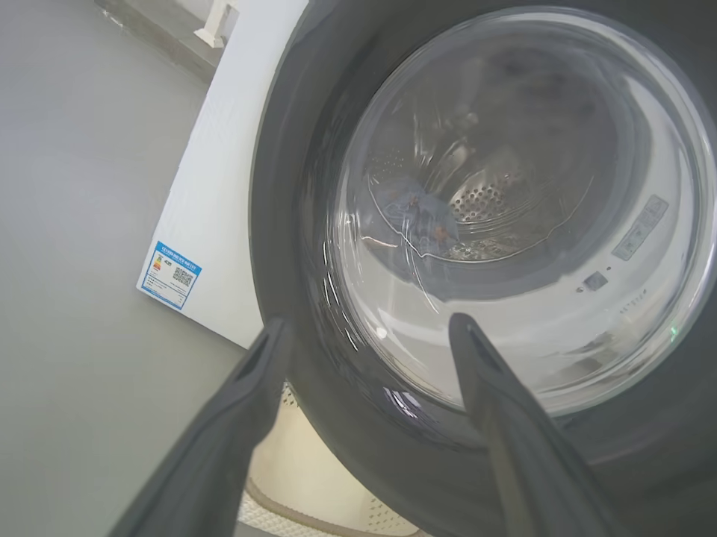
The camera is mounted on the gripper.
camera to the point at (681,114) distance pls 12.3 inches
What's the z-distance of the point at (379,129) from the camera? 14.9 inches
So how far away from us is the point at (337,438) in this picture? 13.7 inches
